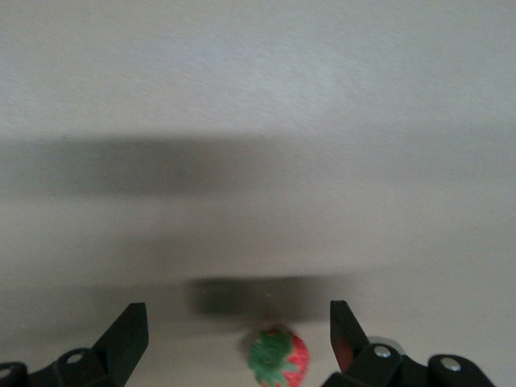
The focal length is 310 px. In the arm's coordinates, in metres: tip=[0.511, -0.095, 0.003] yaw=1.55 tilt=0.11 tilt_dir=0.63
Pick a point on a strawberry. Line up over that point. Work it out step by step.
Strawberry: at (278, 356)
Spot straight below the gripper: (239, 297)
Gap right in the picture ≈ 0.019 m
Gap up in the picture ≈ -0.022 m
Picture right, in the arm's axes = (cos(yaw), sin(yaw)) = (cos(1.55), sin(1.55)) = (0.021, 1.000)
Picture up, in the arm's axes = (-sin(yaw), cos(yaw)) = (-1.000, 0.021)
Move = gap right × picture right + gap up × picture up = 0.019 × (0.021, 1.000) + (-0.022) × (-1.000, 0.021) = (0.022, 0.019) m
Goal = tip + move = (0.511, -0.095) + (0.022, 0.019) = (0.533, -0.076) m
Distance to move = √(0.022² + 0.019²) = 0.029 m
Already lined up (within 0.02 m)? 0.029 ≥ 0.02, so no
